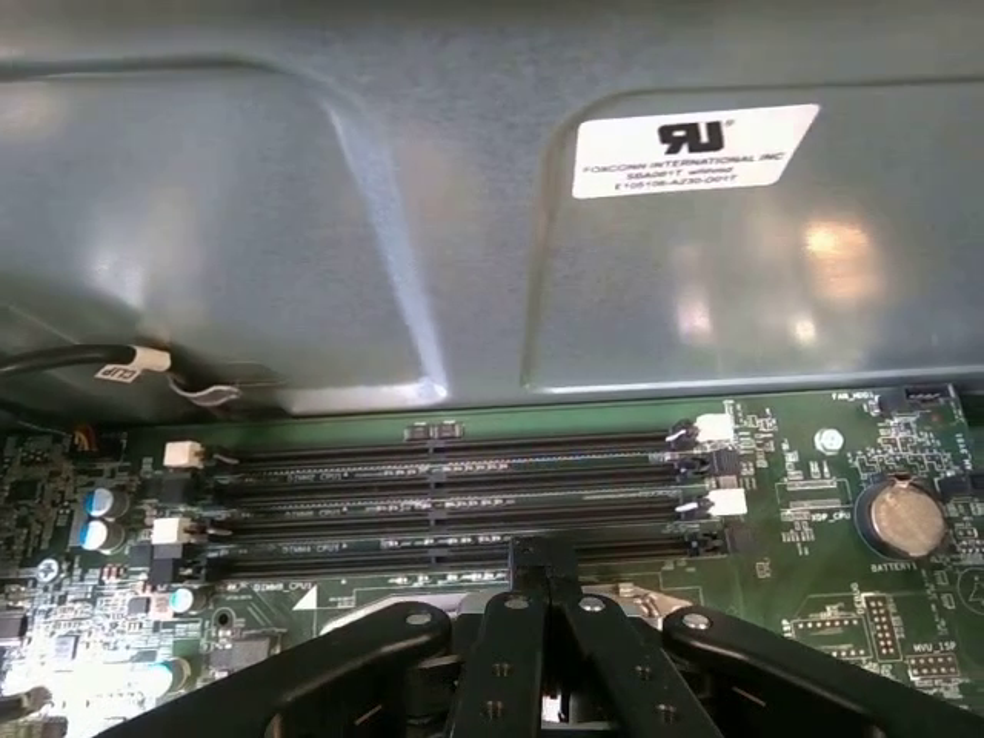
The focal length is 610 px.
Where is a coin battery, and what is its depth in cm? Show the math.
Location: (900, 517)
Endpoints: (871, 548), (928, 490)
Apparent size = √((928 − 871)² + (548 − 490)²) = 81 px
Physical size ≈ 2.3 cm
Distance = focal length × physical size ÷ apparent size = 610 × 2.3 ÷ 81 = 17.3 cm
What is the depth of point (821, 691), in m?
0.085
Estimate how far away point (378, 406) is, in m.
0.183
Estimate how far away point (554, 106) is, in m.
0.072
